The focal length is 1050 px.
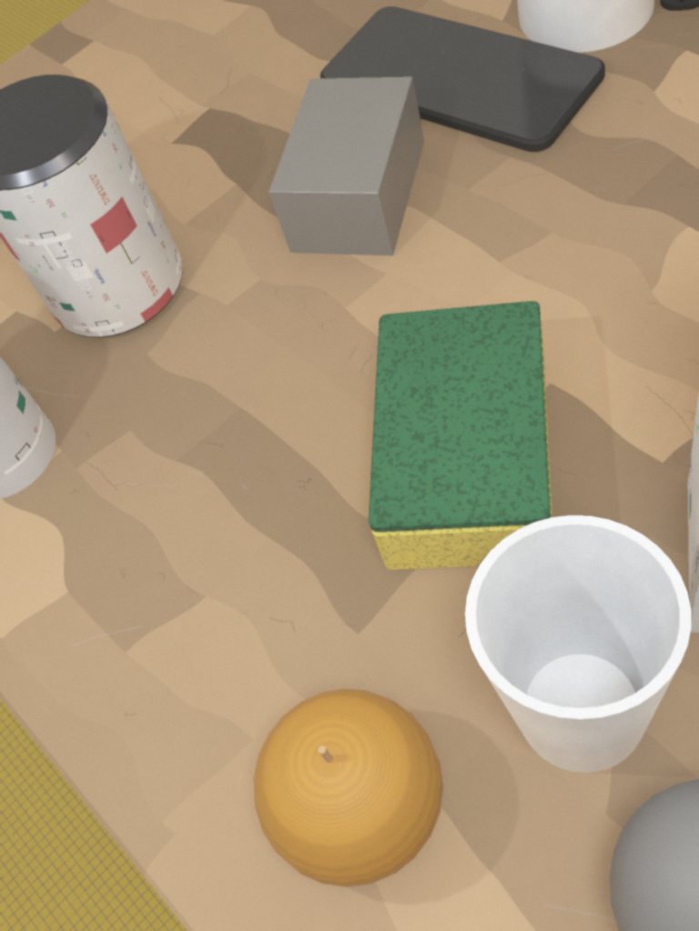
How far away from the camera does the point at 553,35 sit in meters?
0.584

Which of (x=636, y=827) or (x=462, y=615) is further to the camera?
(x=462, y=615)

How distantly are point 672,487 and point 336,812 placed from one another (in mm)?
197

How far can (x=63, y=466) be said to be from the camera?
19.83 inches

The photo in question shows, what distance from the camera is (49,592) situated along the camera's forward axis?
0.467 m

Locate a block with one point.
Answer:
(349, 166)

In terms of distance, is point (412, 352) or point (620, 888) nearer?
point (620, 888)

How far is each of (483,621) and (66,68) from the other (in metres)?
0.512

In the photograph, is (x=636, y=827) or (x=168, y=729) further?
(x=168, y=729)

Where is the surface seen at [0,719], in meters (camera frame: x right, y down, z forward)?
(-0.376, 0.274, 1.136)

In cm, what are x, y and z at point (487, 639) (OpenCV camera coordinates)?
(4.4, 5.6, 33.8)

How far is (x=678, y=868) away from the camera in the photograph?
0.298m

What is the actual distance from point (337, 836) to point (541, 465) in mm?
158

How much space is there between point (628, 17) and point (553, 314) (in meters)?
0.199

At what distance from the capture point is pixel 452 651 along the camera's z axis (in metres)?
0.414

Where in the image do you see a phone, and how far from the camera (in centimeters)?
(474, 75), 58.2 centimeters

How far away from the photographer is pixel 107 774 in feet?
1.364

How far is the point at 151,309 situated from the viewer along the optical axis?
53.5 cm

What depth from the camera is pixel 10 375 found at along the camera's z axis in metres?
0.477
